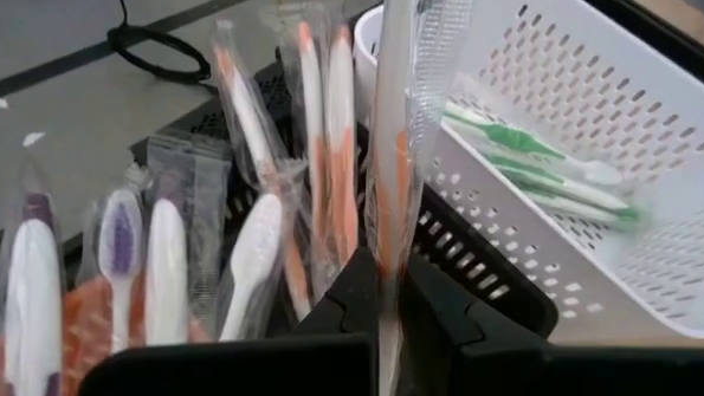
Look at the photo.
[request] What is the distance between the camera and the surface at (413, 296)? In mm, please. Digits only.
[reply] 83
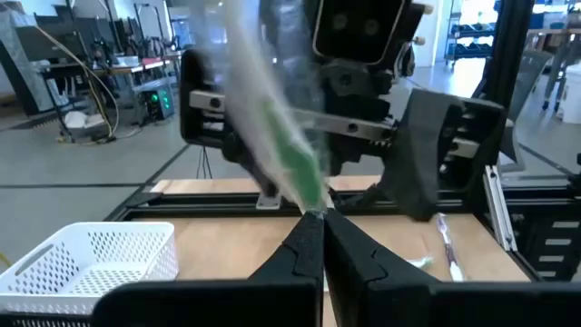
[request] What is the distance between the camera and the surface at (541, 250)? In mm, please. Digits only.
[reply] 596
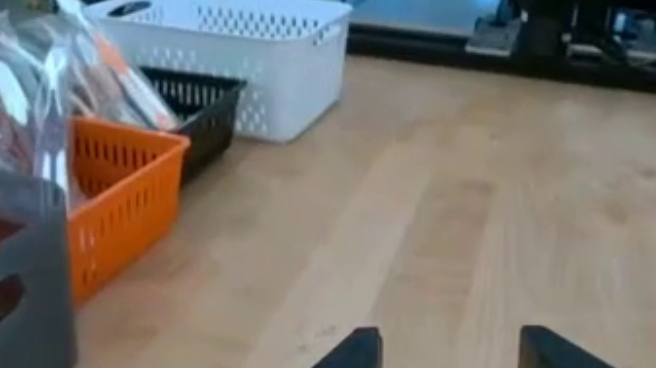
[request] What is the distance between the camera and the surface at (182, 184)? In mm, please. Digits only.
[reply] 447
